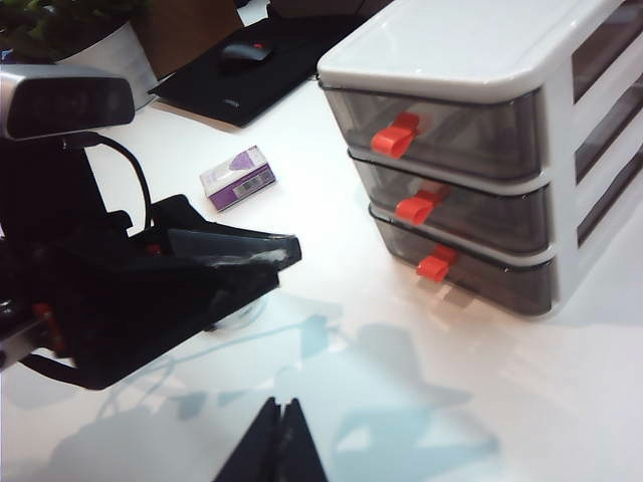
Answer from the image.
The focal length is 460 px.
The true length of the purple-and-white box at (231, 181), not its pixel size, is 7.2 cm.
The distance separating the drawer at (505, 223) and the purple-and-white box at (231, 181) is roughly 32.2 cm.
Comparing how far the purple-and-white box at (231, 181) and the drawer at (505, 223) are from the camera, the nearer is the drawer.
